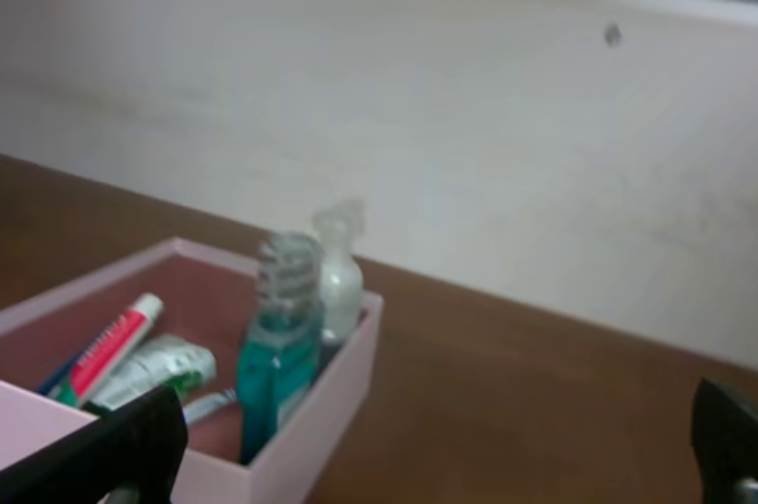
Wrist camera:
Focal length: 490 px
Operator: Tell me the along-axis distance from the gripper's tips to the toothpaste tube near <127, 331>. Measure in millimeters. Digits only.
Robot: 214
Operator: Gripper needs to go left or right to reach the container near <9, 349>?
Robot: left
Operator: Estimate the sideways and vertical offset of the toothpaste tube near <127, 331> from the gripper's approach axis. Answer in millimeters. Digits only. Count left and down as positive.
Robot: [210, 137]
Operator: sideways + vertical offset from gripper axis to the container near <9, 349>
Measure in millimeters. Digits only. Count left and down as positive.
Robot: [251, 116]
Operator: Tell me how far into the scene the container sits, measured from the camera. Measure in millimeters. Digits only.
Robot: 296
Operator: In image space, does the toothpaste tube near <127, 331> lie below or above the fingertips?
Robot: above
